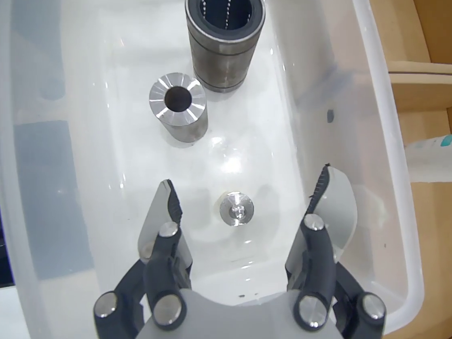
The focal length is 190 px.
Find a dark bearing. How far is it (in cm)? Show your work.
Position in the image: (225, 48)
Edges: (189, 36), (262, 28)
Span in the image = sqrt((262 - 189)^2 + (36 - 28)^2) = 73 px
Real span: about 4.8 cm
Distance from the camera = focal length * real span / span in the image = 190 * 4.8 / 73 = 12.5 cm
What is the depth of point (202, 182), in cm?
18.0
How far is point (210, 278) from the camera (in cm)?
18.0
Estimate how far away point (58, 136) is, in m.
0.160
